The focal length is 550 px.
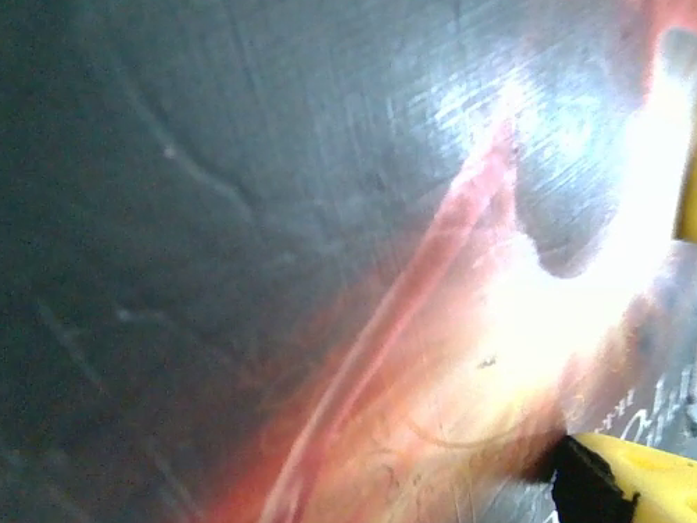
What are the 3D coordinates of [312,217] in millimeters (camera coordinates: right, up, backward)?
(-3, 3, -39)

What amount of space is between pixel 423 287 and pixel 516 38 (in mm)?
24

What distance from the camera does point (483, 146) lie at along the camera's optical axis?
50mm

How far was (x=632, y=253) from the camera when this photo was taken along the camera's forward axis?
0.273 feet

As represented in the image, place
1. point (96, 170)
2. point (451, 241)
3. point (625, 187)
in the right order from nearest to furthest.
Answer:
point (96, 170), point (451, 241), point (625, 187)

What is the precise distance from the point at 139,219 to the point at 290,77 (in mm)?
13

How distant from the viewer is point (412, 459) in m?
0.057

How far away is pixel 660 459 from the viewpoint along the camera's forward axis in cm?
7.9

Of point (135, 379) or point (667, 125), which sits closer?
point (135, 379)

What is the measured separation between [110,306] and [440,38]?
0.031 m

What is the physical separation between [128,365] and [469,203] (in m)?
0.033

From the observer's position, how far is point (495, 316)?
0.199 feet

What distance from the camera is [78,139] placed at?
0.089ft

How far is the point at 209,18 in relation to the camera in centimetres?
3.0

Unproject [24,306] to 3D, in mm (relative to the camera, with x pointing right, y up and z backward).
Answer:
(-17, -2, -28)

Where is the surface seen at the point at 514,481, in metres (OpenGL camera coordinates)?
(0.023, -0.031, -0.078)

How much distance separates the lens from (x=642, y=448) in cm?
8.4

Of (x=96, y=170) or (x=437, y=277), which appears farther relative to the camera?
(x=437, y=277)

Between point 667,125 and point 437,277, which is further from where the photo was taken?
point 667,125

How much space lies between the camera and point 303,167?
0.123ft

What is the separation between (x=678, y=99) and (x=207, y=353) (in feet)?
0.250

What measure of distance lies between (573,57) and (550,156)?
10 mm

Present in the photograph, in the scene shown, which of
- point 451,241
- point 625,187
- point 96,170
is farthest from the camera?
point 625,187
